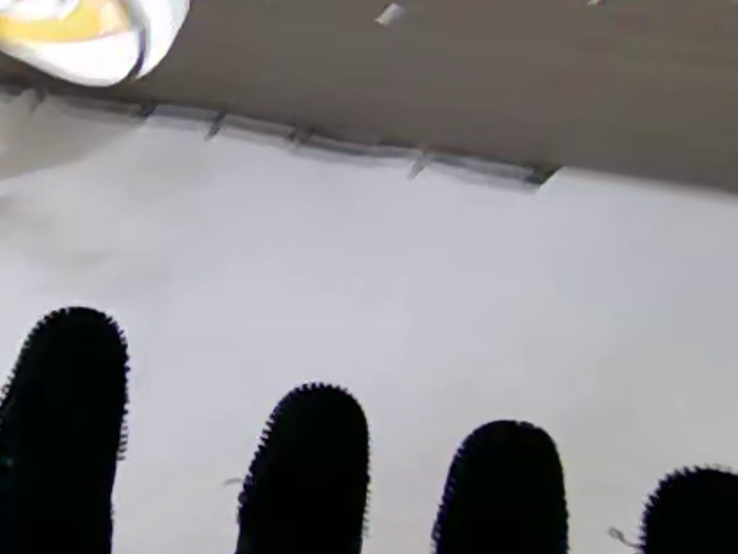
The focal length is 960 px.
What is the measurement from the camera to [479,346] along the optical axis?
533 millimetres

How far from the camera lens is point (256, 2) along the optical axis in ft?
1.27

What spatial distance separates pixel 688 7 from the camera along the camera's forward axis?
33.3 centimetres

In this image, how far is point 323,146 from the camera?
562 mm

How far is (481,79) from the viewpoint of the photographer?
444mm

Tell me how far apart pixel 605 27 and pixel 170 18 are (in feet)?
0.52

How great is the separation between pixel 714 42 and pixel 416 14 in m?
0.10

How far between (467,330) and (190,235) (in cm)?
16.4

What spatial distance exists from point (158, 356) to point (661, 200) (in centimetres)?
29.1

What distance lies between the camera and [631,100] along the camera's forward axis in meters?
0.44

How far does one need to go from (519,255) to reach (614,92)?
135 mm

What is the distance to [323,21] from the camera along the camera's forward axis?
0.40m

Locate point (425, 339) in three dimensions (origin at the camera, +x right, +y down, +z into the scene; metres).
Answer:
(0.027, 0.033, 0.532)

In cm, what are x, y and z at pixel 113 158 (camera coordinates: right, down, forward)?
(-15.6, -7.1, 56.1)

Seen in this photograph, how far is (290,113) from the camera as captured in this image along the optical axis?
1.796ft

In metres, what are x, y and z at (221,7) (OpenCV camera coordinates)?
(-0.063, -0.114, 0.399)

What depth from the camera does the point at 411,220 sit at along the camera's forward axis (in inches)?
21.51

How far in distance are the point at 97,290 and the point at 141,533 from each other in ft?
0.46
